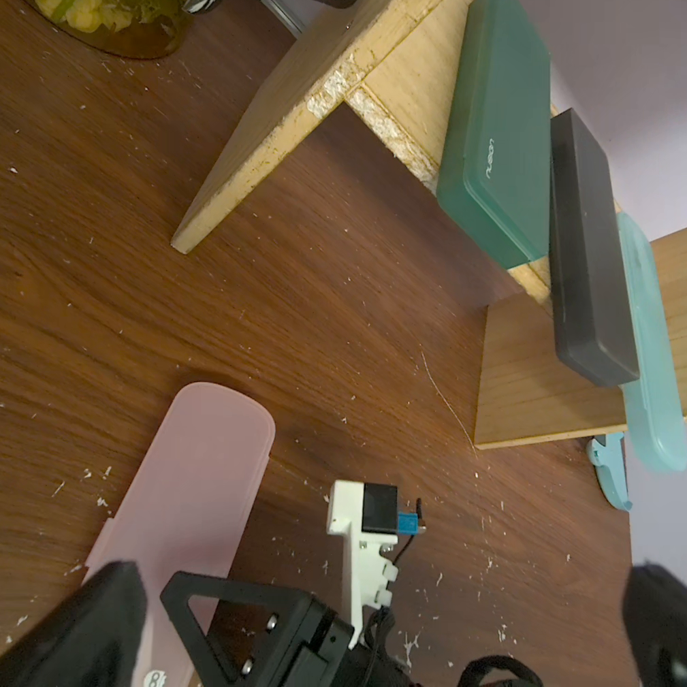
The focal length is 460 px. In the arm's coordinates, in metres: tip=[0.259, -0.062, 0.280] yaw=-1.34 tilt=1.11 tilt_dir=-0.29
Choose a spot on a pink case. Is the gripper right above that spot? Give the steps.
Pink case: at (177, 523)
Where the gripper would land: (74, 552)
Gap right in the picture ≈ 0.048 m
Gap up in the picture ≈ 0.015 m
Picture right, in the arm's axes = (cos(yaw), sin(yaw)) = (cos(-1.34), sin(-1.34)) = (0.229, -0.973)
Picture up, in the arm's axes = (-sin(yaw), cos(yaw)) = (0.973, 0.229)
Move = gap right × picture right + gap up × picture up = 0.048 × (0.229, -0.973) + 0.015 × (0.973, 0.229) = (0.026, -0.043) m
New position = tip + move = (0.259, -0.062) + (0.026, -0.043) = (0.285, -0.105) m
Distance to move = √(0.026² + (-0.043)²) = 0.050 m
Lined up (within 0.02 m)? 0.050 ≥ 0.02, so no
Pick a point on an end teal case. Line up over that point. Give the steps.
End teal case: at (495, 174)
Where the gripper would land: (74, 552)
Gap right in the picture ≈ 0.092 m
Gap up in the picture ≈ 0.166 m
Picture right, in the arm's axes = (cos(yaw), sin(yaw)) = (cos(-1.34), sin(-1.34)) = (0.229, -0.973)
Picture up, in the arm's axes = (-sin(yaw), cos(yaw)) = (0.973, 0.229)
Move = gap right × picture right + gap up × picture up = 0.092 × (0.229, -0.973) + 0.166 × (0.973, 0.229) = (0.183, -0.052) m
New position = tip + move = (0.259, -0.062) + (0.183, -0.052) = (0.442, -0.114) m
Distance to move = √(0.183² + (-0.052)²) = 0.190 m
Lined up before moving (within 0.02 m)? 0.190 ≥ 0.02, so no
